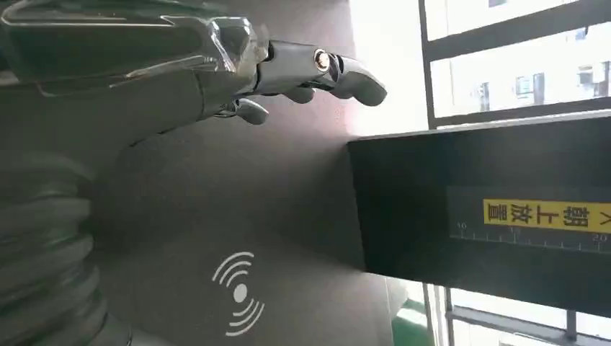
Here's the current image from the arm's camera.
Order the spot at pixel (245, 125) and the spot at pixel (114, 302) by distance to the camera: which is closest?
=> spot at pixel (114, 302)
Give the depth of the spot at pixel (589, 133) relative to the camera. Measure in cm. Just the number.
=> 20.6
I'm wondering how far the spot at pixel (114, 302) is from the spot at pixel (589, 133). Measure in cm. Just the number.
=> 30.1
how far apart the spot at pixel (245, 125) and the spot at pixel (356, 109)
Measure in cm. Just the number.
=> 17.8
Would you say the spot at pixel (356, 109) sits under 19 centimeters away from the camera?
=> No
